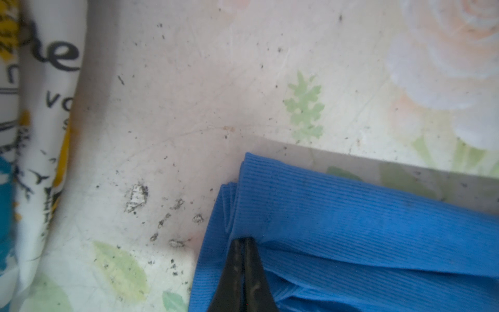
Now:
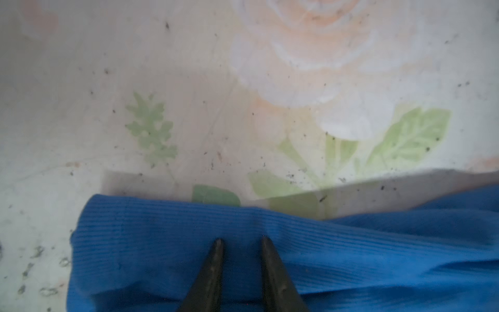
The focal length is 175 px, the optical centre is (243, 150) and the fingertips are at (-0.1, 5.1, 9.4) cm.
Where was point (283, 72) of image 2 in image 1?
[432, 75]
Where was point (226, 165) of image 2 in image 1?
[362, 152]
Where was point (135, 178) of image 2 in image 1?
[279, 150]
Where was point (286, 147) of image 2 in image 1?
[419, 145]
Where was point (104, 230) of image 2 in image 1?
[263, 185]
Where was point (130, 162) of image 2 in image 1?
[278, 135]
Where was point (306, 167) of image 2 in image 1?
[433, 167]
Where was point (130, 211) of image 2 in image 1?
[283, 172]
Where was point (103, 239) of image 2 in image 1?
[262, 192]
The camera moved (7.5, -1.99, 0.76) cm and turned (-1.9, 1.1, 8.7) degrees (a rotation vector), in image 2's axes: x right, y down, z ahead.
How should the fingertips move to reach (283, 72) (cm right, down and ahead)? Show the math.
Same point in image 1: (432, 75)
Lens distortion: small
Corrected for the turn = (432, 75) rotated by (1.9, -1.1, -8.7) degrees = (414, 42)
Shift in x = 414 - 283 = 131 px
Pixels from centre = 414 - 243 = 171 px
Depth = (focal length · move right - pixels from centre · move ahead) / shift = (175 · 7.5 - 171 · 0.76) / 131 = (1312.5 - 129.96) / 131 = 1182.54 / 131 = 9.0 cm
Right of the camera ≈ 2.1 cm
Down from the camera ≈ -3.8 cm
From the fingertips = (right, down, depth) - fingertips = (2.1, -3.8, 9.0) - (-0.1, 5.1, 9.4) = (2.2, -8.9, -0.4) cm
If I closed now, would that point be between the fingertips? no
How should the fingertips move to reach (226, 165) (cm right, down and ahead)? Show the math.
Same point in image 1: (362, 152)
Lens distortion: small
Corrected for the turn = (362, 152) rotated by (1.9, -1.1, -8.7) degrees = (356, 129)
Shift in x = 356 - 226 = 130 px
Pixels from centre = 356 - 243 = 113 px
Depth = (focal length · move right - pixels from centre · move ahead) / shift = (175 · 7.5 - 113 · 0.76) / 130 = (1312.5 - 85.88) / 130 = 1226.62 / 130 = 9.4 cm
Right of the camera = (x - centre x) · depth / focal length = (226 - 243) · 9.4 / 175 = -0.9 cm
Down from the camera = (y - centre y) · depth / focal length = (165 - 150) · 9.4 / 175 = 0.8 cm
From the fingertips = (right, down, depth) - fingertips = (-0.9, 0.8, 9.4) - (-0.1, 5.1, 9.4) = (-0.8, -4.3, 0.0) cm
If I closed now, would that point be between the fingertips? no
